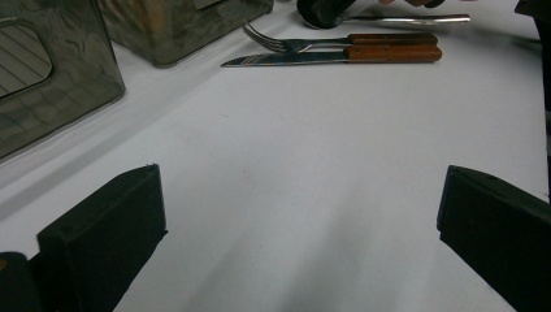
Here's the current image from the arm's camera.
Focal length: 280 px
quick check: point (78, 165) or point (450, 221) closer to cam?
A: point (78, 165)
B: point (450, 221)
B

Does point (147, 238) appear deeper in the image than point (424, 230)?
A: No
B: Yes
A

From where this photo was taken, how far away is point (424, 273)?
A: 0.381 m
B: 0.231 m
C: 0.629 m
D: 0.140 m
D

